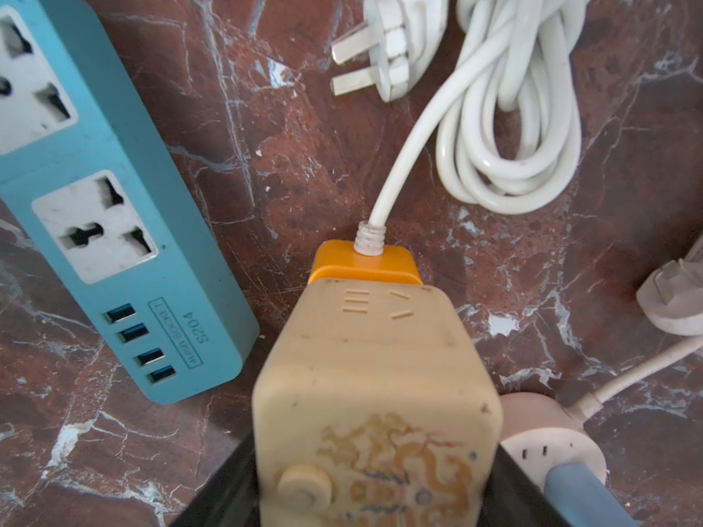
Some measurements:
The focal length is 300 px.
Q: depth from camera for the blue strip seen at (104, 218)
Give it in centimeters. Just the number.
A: 11.9
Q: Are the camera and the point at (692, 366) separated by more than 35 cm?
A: No.
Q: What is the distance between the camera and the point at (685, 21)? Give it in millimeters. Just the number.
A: 134
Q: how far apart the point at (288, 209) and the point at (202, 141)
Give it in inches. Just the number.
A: 1.8
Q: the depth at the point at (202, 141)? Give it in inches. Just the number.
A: 5.5
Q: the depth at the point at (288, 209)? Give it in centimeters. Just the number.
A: 15.1
